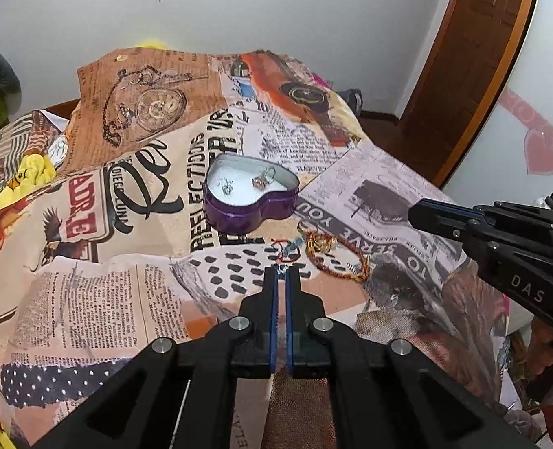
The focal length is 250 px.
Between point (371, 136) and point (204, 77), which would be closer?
point (204, 77)

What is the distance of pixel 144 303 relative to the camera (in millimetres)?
165

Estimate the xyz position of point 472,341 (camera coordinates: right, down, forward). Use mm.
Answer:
(180, 113, 160)

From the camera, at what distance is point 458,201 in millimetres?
1058

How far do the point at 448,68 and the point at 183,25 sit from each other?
6.206ft

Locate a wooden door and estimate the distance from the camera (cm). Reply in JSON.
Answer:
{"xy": [467, 55], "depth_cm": 111.4}

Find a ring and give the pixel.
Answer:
[264,178]

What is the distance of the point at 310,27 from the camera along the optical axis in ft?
3.893

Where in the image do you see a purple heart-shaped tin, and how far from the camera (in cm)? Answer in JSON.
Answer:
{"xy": [251, 216], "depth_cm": 22.4}

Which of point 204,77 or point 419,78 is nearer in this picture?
point 204,77

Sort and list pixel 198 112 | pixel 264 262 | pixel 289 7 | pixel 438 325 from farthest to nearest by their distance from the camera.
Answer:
pixel 289 7 → pixel 198 112 → pixel 264 262 → pixel 438 325

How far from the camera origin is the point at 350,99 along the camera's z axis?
145.9 centimetres

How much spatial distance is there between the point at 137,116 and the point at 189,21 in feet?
3.195

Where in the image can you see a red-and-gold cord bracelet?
(343, 269)

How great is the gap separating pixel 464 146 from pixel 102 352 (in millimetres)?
1406

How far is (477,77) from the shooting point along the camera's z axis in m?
1.116

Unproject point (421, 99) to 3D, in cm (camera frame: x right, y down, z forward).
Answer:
(122.9, -105.3, 167.3)

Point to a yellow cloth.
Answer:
(27, 177)

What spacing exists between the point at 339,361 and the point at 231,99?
0.531 meters

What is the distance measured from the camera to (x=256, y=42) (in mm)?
1185

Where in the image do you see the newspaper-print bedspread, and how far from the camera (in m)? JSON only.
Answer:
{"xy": [100, 295], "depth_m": 0.159}

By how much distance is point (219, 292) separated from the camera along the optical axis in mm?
182

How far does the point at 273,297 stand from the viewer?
0.097 metres
